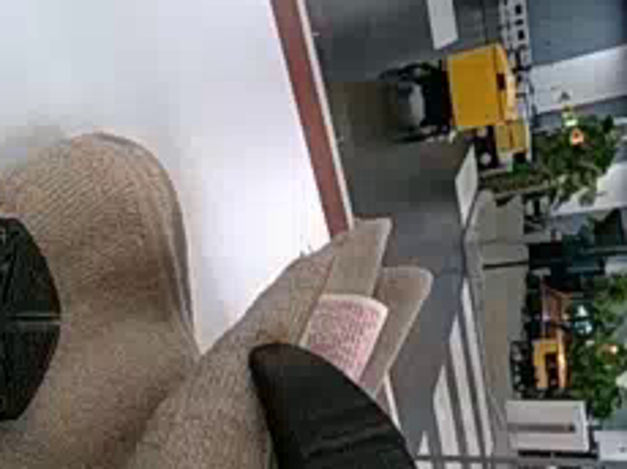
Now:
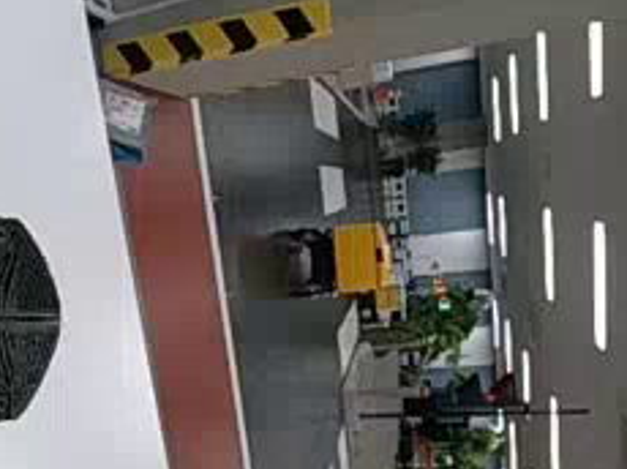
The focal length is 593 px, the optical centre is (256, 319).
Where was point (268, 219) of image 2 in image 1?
[375, 59]
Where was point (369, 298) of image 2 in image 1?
[488, 142]
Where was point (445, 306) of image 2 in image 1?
[578, 140]
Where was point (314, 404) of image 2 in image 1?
[435, 256]
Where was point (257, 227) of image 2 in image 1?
[364, 69]
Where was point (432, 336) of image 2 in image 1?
[562, 176]
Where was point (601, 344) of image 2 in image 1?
out of view
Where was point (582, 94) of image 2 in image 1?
out of view
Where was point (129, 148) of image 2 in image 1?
out of view
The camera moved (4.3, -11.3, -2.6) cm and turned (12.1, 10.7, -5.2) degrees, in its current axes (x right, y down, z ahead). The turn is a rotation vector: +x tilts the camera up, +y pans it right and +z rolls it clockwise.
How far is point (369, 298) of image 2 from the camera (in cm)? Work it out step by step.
Match in image 1: (488, 142)
Lens distortion: small
With the camera's turn undone = (488, 142) rotated by (-12.1, -10.7, 5.2) degrees = (370, 293)
Parallax in y = 293 − 298 = -5 px, too small to triangulate
Depth by eye ≈ 893.9 cm
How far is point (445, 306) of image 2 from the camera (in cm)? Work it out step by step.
Match in image 1: (578, 140)
Lens distortion: small
With the camera's turn undone = (578, 140) rotated by (-12.1, -10.7, 5.2) degrees = (446, 300)
Parallax in y = 300 − 306 = -6 px, too small to triangulate
Depth by eye ≈ 910.4 cm
